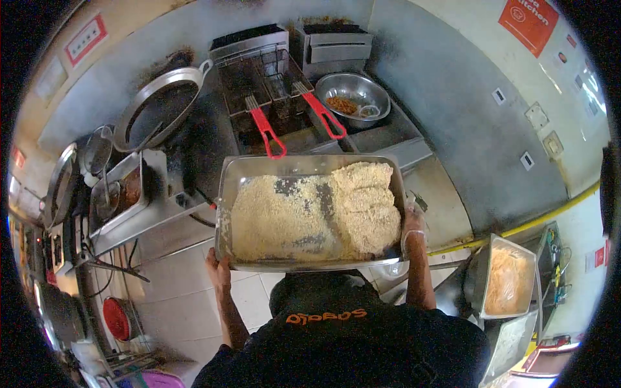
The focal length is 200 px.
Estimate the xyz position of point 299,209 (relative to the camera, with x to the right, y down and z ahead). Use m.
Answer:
(-0.041, 0.056, 0.602)

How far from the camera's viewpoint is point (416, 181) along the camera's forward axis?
3.706ft

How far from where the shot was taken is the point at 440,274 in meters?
1.971

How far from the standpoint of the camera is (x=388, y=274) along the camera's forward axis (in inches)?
44.12

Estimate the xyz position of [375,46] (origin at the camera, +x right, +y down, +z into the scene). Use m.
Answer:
(0.345, -0.799, 0.837)

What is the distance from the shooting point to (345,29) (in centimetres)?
78.1

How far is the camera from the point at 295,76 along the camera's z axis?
0.829 meters

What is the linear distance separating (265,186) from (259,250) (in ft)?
0.656

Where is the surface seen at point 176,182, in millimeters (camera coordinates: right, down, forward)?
(-583, -37, 701)

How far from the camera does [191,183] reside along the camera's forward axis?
0.726 m

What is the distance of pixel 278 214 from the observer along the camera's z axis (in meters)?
0.585

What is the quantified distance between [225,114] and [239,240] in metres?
0.543

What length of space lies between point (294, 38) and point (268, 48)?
0.140 metres

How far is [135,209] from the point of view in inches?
24.75

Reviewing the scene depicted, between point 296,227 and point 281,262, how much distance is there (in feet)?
0.372

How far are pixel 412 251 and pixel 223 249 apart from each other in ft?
1.575

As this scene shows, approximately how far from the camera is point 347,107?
0.989 metres

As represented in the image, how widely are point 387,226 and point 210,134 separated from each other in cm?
76.0
